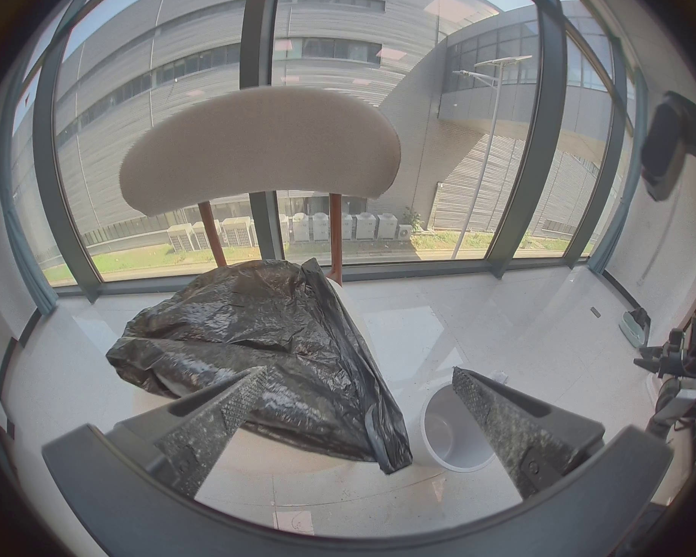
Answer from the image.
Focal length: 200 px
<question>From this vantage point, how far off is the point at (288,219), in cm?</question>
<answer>90.2 cm</answer>
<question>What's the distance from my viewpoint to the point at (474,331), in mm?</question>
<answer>838 mm</answer>
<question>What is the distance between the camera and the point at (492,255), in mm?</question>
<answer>1237 mm</answer>
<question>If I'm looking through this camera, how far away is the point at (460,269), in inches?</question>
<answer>45.4 in</answer>
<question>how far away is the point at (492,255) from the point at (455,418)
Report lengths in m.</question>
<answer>1.240 m</answer>
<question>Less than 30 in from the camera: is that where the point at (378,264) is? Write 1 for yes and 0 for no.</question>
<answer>0</answer>
